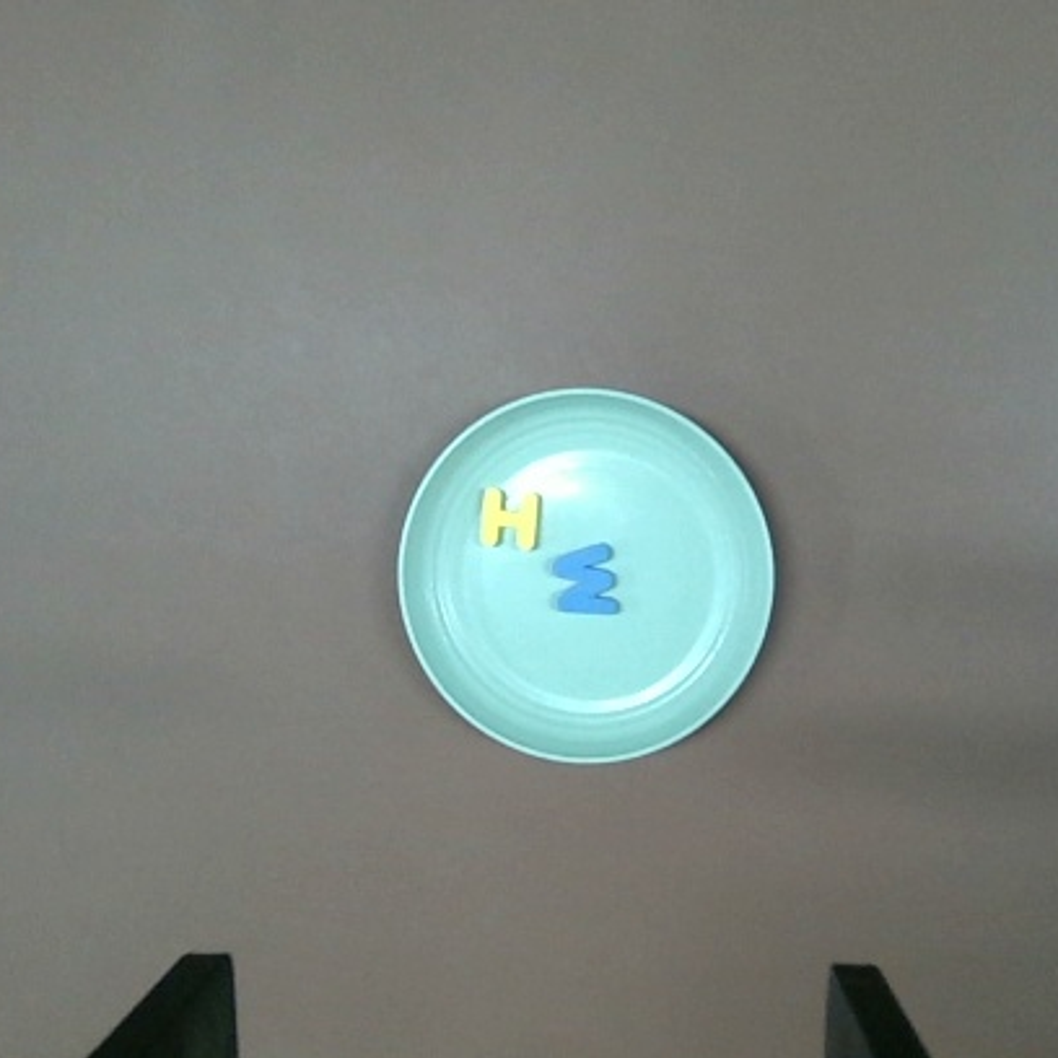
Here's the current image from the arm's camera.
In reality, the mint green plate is 199 millimeters wide.
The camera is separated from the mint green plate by 557 millimeters.
